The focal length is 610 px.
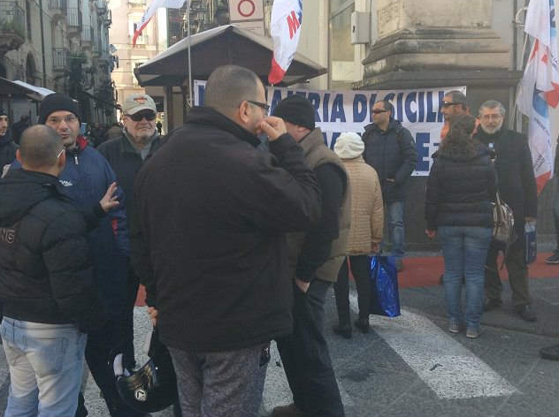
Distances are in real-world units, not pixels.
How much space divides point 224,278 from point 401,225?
5524 mm

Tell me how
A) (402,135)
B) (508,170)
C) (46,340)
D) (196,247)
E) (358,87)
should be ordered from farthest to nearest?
(358,87), (402,135), (508,170), (46,340), (196,247)

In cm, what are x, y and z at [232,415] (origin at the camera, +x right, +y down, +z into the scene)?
(-17, 76, 226)

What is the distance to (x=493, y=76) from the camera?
8.36 m

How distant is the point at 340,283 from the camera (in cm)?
495

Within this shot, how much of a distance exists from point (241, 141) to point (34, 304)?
44.0 inches

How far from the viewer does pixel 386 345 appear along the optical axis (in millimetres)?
4828

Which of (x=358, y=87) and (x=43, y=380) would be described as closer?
(x=43, y=380)

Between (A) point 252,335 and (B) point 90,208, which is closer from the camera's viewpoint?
(A) point 252,335

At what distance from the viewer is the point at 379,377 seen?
421cm

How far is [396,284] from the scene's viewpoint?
498cm

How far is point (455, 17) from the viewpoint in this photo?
28.1ft

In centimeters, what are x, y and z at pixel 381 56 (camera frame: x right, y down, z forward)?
(151, -224, 897)

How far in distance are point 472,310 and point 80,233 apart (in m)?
3.48

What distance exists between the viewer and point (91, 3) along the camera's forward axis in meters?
50.3

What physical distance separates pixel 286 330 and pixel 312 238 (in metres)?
0.60

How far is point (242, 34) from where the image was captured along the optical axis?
26.2 feet

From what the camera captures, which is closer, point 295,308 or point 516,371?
point 295,308

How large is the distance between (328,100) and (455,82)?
69.5 inches

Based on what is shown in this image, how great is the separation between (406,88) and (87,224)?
6.32 m

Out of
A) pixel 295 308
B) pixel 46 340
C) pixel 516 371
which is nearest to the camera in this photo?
pixel 46 340

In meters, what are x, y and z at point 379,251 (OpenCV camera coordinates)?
(0.87, 0.37, 5.34)

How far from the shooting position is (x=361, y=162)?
16.3 ft
